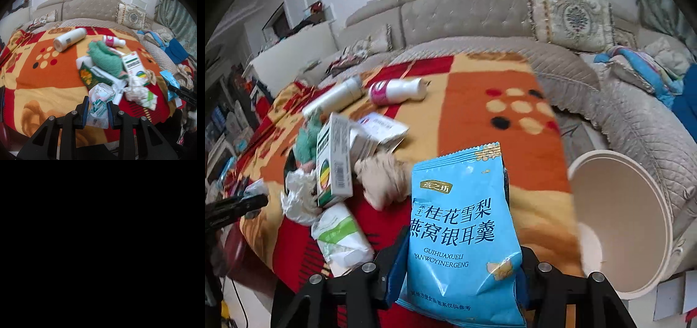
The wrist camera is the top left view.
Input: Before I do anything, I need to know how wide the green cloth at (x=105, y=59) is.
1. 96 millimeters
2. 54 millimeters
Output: 2
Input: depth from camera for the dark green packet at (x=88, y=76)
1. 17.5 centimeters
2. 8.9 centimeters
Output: 1
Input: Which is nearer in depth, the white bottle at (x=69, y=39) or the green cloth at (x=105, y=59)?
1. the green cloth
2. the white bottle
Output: 1
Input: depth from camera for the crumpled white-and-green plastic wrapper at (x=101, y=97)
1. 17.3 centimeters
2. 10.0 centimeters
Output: 2
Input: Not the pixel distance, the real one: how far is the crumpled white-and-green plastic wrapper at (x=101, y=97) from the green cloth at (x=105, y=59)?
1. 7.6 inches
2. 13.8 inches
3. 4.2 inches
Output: 3
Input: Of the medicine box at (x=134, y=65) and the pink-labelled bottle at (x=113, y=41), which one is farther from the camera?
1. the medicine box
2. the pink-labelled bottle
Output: 2
